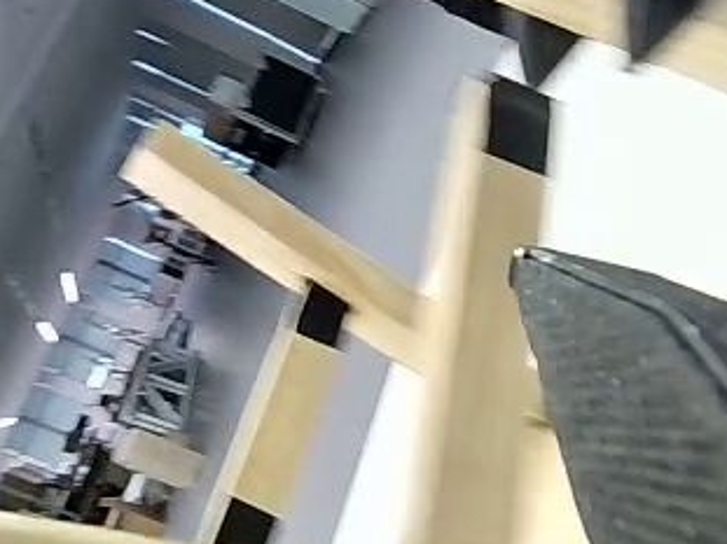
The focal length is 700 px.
1. Figure out whether pixel (721, 344) or pixel (580, 342) is nearer the camera.
pixel (721, 344)
2. From where the camera sits, does pixel (702, 302) lie nearer than pixel (559, 409)? Yes or no?
yes
3. i need the depth for pixel (662, 304)
7.2 cm
4. Say the depth of pixel (681, 479).
6.8 cm
5. How far would I have to move to get from pixel (559, 409) to pixel (662, 517) in a straight line?
2.5 cm
6. What's the as-the-crow-flies distance from pixel (662, 304) to pixel (702, 302)?
0.3 cm
7. Distance between pixel (580, 342) and pixel (721, 344) please
2.2 cm
8. How far into the scene is pixel (662, 517), counting from the camera?
7.1 cm
